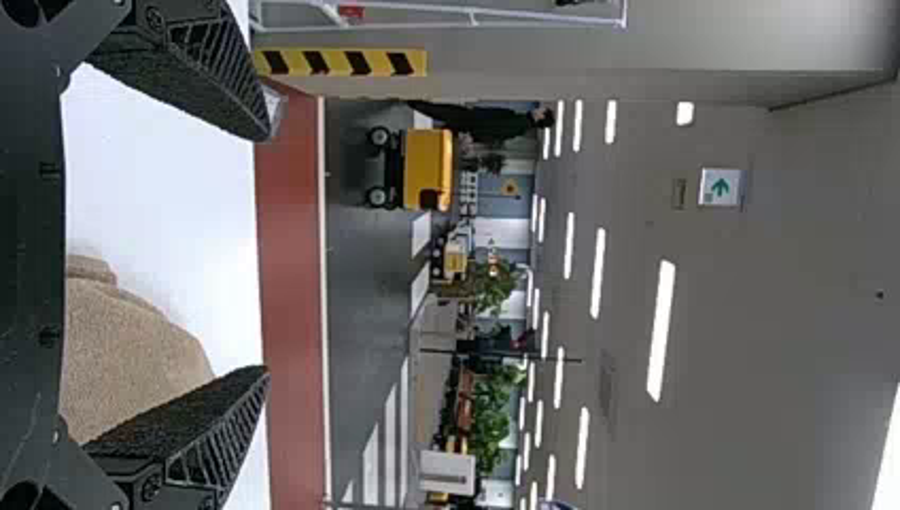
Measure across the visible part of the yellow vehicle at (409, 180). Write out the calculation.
True size ≈ 69.6 cm
Edge pixels: (408, 210), (411, 131)
Size in pixels = √((411 − 408)² + (210 − 131)²) = 79 px
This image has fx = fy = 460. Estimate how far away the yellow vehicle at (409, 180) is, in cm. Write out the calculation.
Distance from the camera = focal length × true size / size in pixels = 460 × 69.6 / 79 = 405.3 cm
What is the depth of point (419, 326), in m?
7.20
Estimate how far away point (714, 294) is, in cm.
319.3
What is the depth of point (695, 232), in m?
3.53
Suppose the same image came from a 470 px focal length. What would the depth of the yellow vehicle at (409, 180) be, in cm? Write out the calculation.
Distance from the camera = focal length × true size / size in pixels = 470 × 69.6 / 79 = 414.1 cm
